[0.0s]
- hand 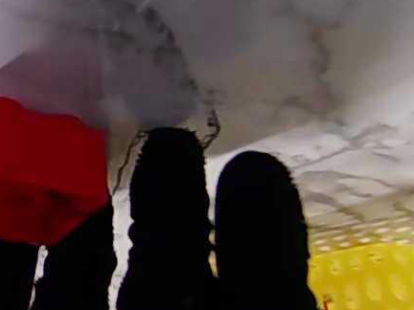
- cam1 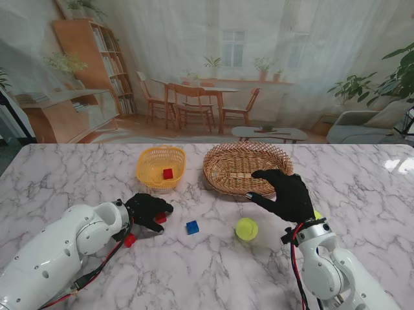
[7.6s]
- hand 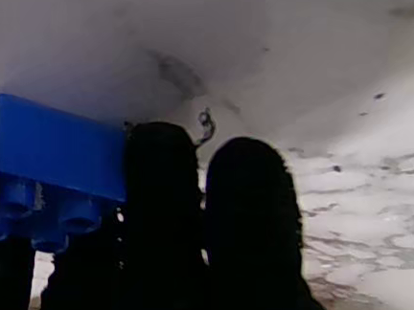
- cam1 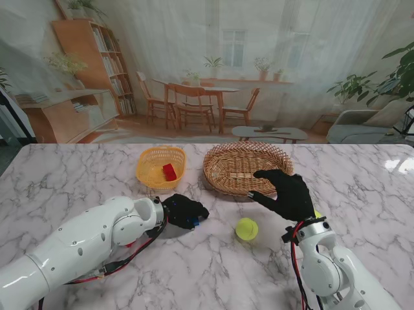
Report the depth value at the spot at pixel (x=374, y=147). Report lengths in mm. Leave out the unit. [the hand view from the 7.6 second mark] 141
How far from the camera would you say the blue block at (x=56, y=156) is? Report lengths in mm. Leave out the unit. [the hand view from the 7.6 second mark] 104
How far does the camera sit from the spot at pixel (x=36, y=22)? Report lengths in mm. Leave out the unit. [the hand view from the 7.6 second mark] 92
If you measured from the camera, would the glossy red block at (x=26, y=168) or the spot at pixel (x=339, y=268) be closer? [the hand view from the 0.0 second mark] glossy red block at (x=26, y=168)
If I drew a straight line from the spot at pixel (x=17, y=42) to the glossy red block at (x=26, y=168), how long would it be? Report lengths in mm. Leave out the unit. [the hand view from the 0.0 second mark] 26
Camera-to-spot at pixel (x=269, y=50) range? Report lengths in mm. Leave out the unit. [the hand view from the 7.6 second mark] 106
